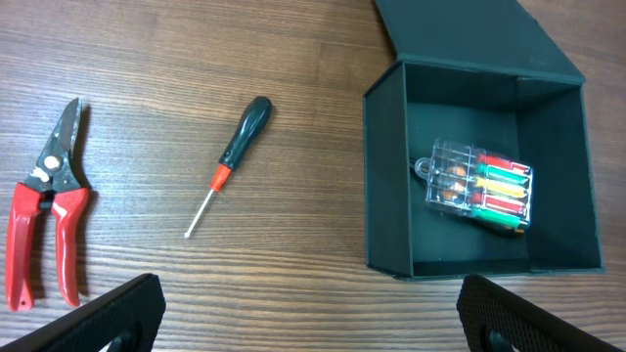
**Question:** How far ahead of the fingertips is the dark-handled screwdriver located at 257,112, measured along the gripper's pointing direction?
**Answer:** About 218 millimeters along the axis.

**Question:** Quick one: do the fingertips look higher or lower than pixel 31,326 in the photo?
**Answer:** In the photo, the fingertips appear higher than pixel 31,326.

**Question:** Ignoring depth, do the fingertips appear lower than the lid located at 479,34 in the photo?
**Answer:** Yes.

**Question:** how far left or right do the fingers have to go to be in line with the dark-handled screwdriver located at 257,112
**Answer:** 51 millimeters left, roughly.

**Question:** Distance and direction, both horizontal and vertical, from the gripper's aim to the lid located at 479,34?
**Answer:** 164 millimeters right and 61 millimeters up, then it's aligned.

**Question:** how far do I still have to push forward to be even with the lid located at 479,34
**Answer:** The lid located at 479,34 is 270 millimeters ahead.

